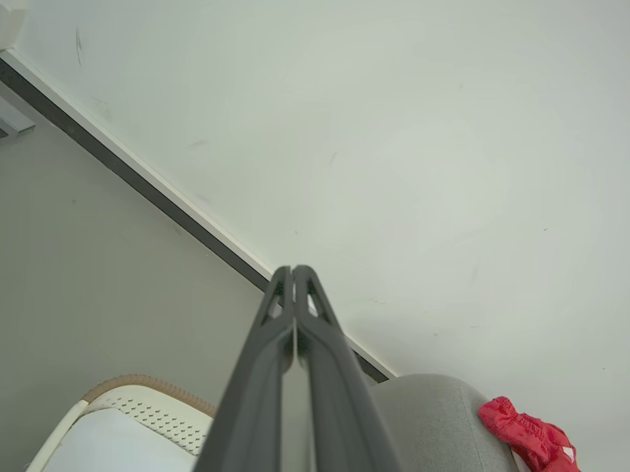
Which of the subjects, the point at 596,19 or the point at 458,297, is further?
the point at 458,297

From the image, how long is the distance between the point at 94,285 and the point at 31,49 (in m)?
0.46

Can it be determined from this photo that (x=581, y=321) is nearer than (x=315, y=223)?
No

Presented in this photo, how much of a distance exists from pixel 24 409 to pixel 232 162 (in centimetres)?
50.8

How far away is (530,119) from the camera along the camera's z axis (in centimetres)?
56.8

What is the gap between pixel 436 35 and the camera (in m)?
0.51

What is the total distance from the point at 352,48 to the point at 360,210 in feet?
0.97

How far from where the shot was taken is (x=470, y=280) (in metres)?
0.76

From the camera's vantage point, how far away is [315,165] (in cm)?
63.5

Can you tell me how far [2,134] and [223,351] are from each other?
55.3cm

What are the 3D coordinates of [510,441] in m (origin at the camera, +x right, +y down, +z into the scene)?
(0.314, 0.331, 0.511)

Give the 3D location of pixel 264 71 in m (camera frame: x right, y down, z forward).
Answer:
(-0.087, -0.281, 0.549)

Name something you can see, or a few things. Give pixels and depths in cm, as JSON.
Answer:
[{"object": "basket", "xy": [141, 403], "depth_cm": 36.3}, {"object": "seat", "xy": [437, 413], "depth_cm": 56.6}]

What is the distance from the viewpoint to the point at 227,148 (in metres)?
0.62

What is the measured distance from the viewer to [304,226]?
2.336ft

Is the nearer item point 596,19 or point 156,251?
point 596,19

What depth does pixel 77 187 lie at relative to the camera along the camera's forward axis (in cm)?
57.3

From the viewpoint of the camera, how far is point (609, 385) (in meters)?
0.91
